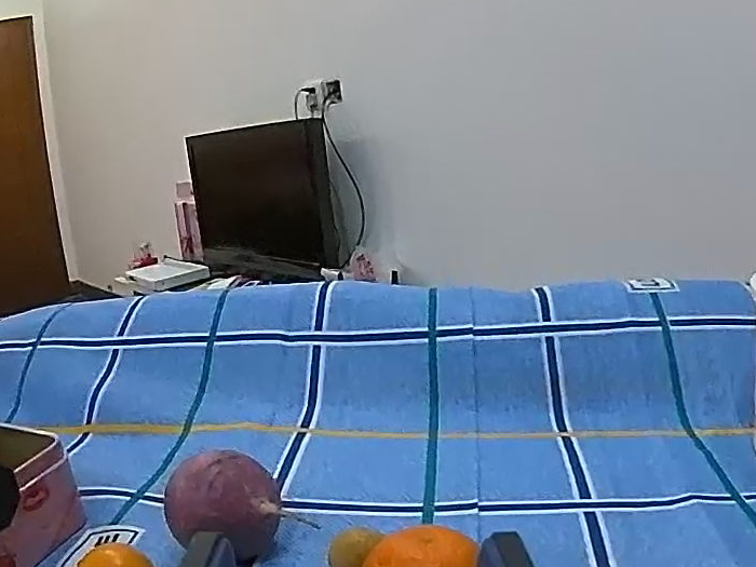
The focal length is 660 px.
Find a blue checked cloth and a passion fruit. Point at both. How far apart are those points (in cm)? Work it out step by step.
Blue checked cloth: at (669, 500), depth ≈ 28.9 cm
Passion fruit: at (218, 500), depth ≈ 26.8 cm
Gap across the image ≈ 20.8 cm
Depth gap = 28.9 − 26.8 = 2.1 cm
Distance = √(gap across the image² + depth gap²) = √(20.8² + 2.1²) = 20.9 cm
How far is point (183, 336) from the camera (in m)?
0.472
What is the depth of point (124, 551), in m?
0.251
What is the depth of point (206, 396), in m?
0.441
